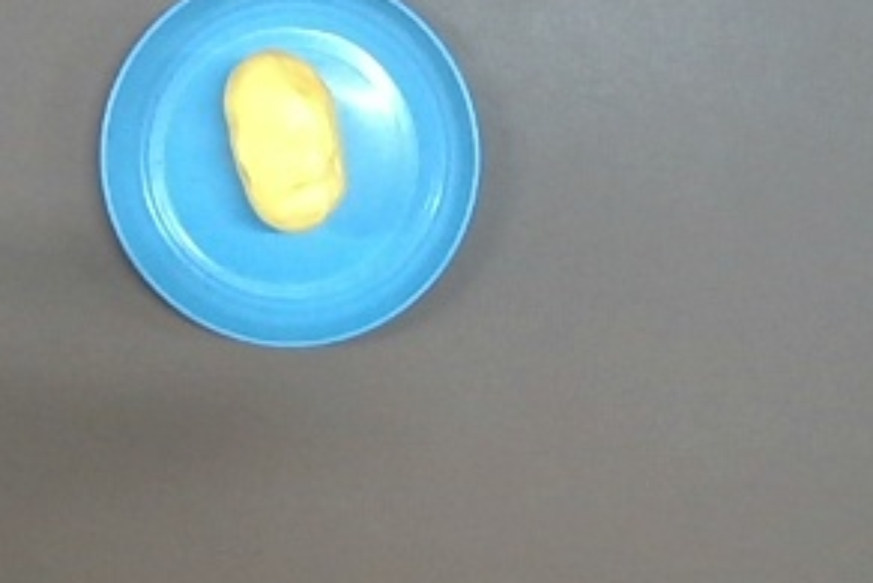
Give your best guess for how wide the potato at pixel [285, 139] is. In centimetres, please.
About 5.5 cm.
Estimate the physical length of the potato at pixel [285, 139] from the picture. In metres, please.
About 0.091 m.
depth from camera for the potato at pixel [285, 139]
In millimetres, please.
About 570 mm.
